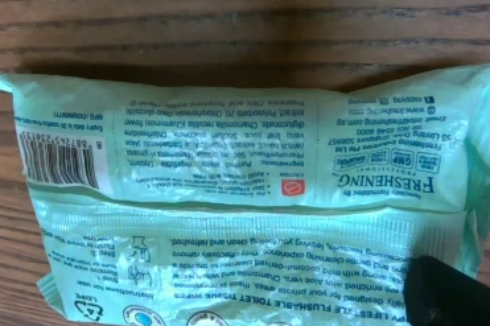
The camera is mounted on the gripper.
Estimate the left/right move needed to align the gripper with the green packet. A rough figure will do.
Answer: 10 millimeters to the right
Teleop check: in the wrist view, should I jog up or down to line up with the green packet, and how far? A rough figure will do.
Answer: 9 millimeters up
What's the forward offset of the green packet from the fingertips along the tool axis? A rough figure will do.
Answer: 14 millimeters
